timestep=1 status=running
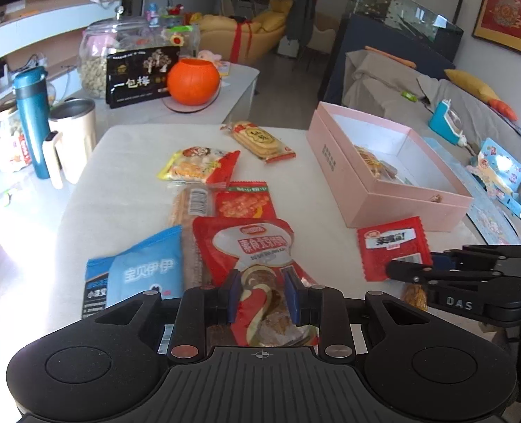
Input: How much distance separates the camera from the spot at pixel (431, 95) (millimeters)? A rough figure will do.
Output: 1435 millimetres
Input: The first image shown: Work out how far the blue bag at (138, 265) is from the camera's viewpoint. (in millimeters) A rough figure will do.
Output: 153 millimetres
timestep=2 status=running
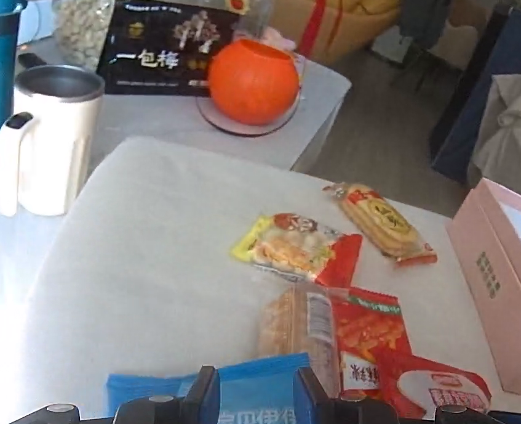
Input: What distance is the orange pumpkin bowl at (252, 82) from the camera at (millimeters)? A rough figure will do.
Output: 701 millimetres
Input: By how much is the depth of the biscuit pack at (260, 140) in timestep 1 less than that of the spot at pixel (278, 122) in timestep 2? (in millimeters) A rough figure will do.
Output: 482 millimetres
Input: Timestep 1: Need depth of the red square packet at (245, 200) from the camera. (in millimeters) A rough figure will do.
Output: 256 millimetres
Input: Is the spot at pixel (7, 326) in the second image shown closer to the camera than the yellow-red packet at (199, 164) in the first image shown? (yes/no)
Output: no
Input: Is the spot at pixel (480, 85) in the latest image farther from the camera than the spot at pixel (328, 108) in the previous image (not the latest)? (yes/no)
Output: yes
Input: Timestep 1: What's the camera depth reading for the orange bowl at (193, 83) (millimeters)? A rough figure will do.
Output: 614 millimetres
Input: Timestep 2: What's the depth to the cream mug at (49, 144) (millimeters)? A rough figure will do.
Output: 387 millimetres
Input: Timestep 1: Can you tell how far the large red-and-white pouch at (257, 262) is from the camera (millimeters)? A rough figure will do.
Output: 180 millimetres
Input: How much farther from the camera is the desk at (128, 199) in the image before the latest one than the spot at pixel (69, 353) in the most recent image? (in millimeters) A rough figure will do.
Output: 38 millimetres
